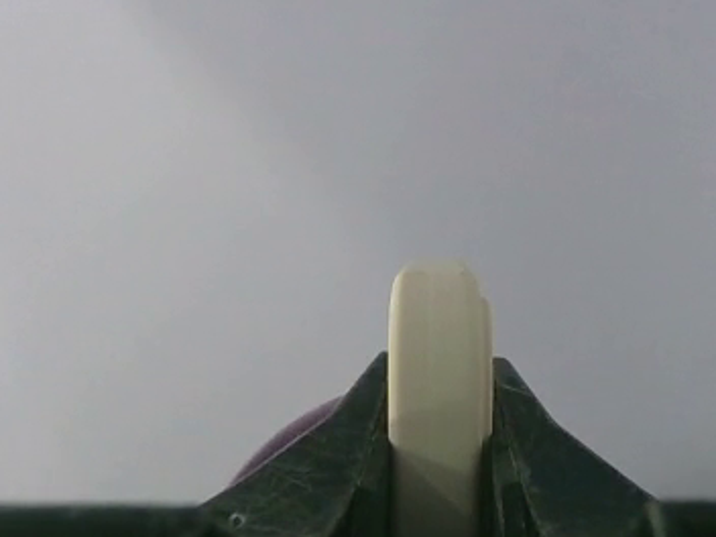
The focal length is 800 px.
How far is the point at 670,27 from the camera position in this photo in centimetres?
71.4

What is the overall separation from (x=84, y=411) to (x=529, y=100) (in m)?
0.537

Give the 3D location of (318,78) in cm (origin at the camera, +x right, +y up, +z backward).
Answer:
(-3.6, 17.8, -75.9)

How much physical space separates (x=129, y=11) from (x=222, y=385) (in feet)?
1.201

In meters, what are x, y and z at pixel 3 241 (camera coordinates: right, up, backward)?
(-0.342, 0.027, -0.824)

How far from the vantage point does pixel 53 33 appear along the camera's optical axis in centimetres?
78.6

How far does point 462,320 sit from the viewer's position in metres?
0.111

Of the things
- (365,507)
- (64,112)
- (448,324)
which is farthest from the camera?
(64,112)

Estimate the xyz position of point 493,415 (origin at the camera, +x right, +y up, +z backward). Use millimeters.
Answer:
(19, -20, -108)

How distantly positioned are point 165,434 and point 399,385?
30.11 inches

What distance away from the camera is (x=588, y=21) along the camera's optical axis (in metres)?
0.723

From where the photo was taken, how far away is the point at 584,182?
0.744m

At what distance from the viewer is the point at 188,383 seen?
82.1 centimetres

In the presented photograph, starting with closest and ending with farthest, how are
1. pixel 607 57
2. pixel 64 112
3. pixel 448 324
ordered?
pixel 448 324 < pixel 607 57 < pixel 64 112

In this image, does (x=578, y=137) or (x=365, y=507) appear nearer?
(x=365, y=507)

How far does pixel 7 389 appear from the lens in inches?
33.34

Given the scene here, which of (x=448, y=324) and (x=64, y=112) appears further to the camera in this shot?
(x=64, y=112)

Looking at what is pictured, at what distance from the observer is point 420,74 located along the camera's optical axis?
2.454 feet

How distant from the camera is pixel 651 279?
0.749 metres

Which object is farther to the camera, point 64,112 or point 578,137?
point 64,112

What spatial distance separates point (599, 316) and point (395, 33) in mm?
332

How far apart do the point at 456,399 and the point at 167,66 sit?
2.383ft

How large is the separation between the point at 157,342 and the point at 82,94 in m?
0.247
